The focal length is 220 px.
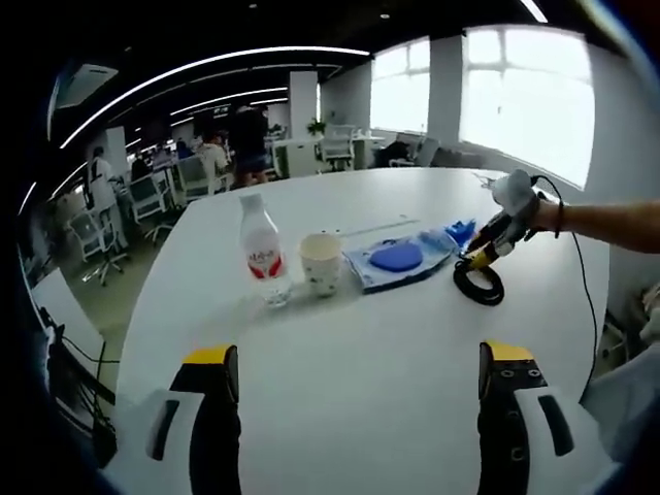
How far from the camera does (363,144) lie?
298.4 centimetres

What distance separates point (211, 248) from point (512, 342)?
0.65 m

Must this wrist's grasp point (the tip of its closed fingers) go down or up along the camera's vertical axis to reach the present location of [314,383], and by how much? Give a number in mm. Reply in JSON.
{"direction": "down", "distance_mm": 99}

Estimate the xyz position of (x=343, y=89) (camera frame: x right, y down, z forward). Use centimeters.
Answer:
(-19.8, -421.7, 441.1)

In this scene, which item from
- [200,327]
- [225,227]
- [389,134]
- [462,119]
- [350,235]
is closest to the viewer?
[200,327]

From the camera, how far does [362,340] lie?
0.898ft

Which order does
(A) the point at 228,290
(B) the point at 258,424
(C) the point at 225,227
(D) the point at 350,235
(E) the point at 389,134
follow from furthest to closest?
(E) the point at 389,134, (C) the point at 225,227, (D) the point at 350,235, (A) the point at 228,290, (B) the point at 258,424

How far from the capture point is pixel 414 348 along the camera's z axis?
26.1cm

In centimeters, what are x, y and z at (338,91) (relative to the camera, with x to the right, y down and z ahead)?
(-34.4, -435.0, 463.5)

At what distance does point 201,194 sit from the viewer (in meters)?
1.90

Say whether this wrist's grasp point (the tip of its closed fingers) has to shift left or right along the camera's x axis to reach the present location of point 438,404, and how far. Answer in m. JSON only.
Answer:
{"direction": "right", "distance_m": 0.102}

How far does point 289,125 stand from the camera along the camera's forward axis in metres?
4.70

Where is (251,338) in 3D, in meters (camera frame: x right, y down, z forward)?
(-0.141, 0.118, 0.267)

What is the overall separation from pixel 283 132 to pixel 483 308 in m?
5.91

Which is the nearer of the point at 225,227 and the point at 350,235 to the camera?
the point at 350,235

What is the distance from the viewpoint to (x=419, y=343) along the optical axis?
0.27 meters

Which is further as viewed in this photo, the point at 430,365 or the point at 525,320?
the point at 525,320

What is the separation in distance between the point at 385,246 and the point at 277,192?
1.758 feet

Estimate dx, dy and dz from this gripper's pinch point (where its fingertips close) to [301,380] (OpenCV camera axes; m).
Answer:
(-0.057, 0.098, 0.099)

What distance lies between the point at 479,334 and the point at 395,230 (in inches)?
12.71

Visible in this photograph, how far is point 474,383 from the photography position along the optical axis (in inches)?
8.14

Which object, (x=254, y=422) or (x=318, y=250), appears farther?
(x=318, y=250)

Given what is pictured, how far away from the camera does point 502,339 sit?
0.25 m

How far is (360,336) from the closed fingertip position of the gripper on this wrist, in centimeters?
16.7

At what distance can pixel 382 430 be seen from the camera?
17.2 centimetres

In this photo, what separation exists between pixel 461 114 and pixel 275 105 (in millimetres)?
4837

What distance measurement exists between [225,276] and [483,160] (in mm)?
2787
